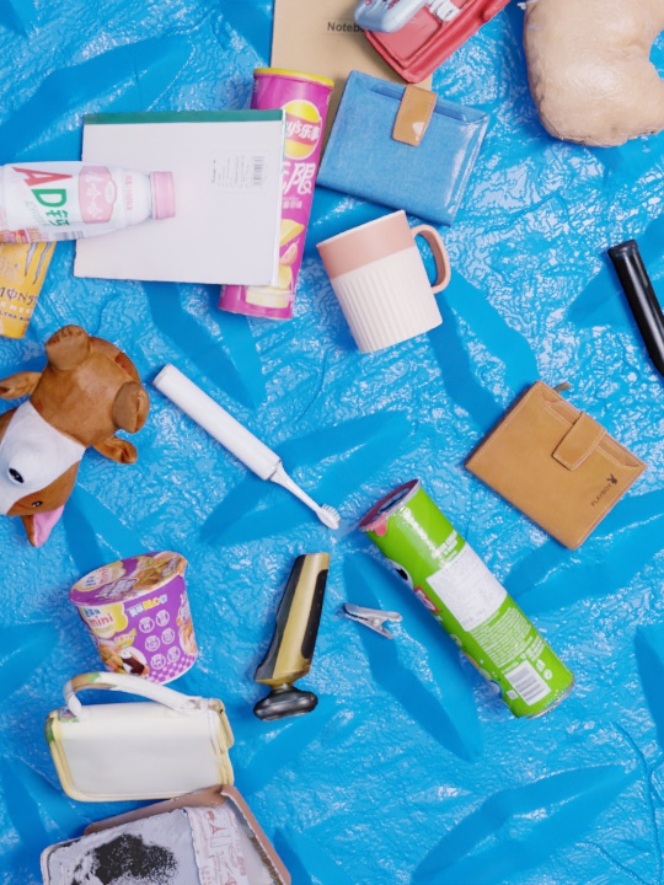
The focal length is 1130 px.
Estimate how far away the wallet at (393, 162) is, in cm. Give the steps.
Edge pixels: (333, 124), (472, 170)
Physical size across the view ≈ 13.1 cm
Size in the image = √((472 - 333)² + (170 - 124)²) = 146 px
Depth = focal length × physical size / size in the image = 1130 × 13.1 / 146 = 101.4 cm
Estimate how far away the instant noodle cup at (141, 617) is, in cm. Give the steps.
Edge pixels: (160, 551), (159, 683)
Physical size across the view ≈ 12.3 cm
Size in the image = √((160 - 159)² + (683 - 551)²) = 132 px
Depth = focal length × physical size / size in the image = 1130 × 12.3 / 132 = 105.3 cm
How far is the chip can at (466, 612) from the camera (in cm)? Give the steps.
Edge pixels: (383, 497), (551, 708)
Physical size across the view ≈ 24.8 cm
Size in the image = √((551 - 383)² + (708 - 497)²) = 270 px
Depth = focal length × physical size / size in the image = 1130 × 24.8 / 270 = 103.8 cm
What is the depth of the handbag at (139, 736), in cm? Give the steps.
Edge pixels: (45, 734), (233, 735)
Physical size across the view ≈ 17.3 cm
Size in the image = √((233 - 45)² + (735 - 734)²) = 188 px
Depth = focal length × physical size / size in the image = 1130 × 17.3 / 188 = 104.0 cm
